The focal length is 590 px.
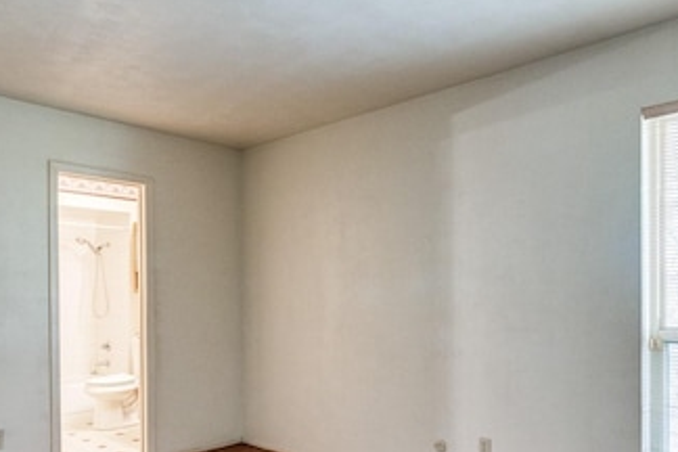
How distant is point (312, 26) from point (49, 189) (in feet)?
6.91

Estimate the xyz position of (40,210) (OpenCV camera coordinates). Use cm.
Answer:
(-190, -9, 372)

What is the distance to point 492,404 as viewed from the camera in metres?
3.25

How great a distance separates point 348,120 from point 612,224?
1.91m

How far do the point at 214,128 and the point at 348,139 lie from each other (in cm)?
98

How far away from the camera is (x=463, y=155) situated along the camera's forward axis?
140 inches

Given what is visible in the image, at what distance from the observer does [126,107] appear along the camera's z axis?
12.6 feet

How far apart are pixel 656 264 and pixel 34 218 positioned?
11.5ft

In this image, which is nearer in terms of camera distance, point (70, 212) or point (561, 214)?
point (561, 214)

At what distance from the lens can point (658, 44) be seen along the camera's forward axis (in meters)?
2.89

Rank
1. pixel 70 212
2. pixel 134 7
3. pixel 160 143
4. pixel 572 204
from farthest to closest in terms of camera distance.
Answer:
pixel 70 212 → pixel 160 143 → pixel 572 204 → pixel 134 7

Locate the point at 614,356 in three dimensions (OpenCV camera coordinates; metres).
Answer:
(1.31, 0.64, 2.85)

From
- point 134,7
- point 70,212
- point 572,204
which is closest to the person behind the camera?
point 134,7

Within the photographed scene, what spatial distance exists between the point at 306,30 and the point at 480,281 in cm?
163

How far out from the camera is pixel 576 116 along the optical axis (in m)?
3.10

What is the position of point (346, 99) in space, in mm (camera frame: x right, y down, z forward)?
(34, -760, 3803)

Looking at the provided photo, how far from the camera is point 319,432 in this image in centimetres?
416

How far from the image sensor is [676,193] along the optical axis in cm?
284

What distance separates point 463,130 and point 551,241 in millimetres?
849

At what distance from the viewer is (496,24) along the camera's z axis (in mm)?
2846

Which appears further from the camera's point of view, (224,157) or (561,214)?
(224,157)

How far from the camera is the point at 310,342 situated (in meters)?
4.29

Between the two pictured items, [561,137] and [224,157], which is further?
[224,157]
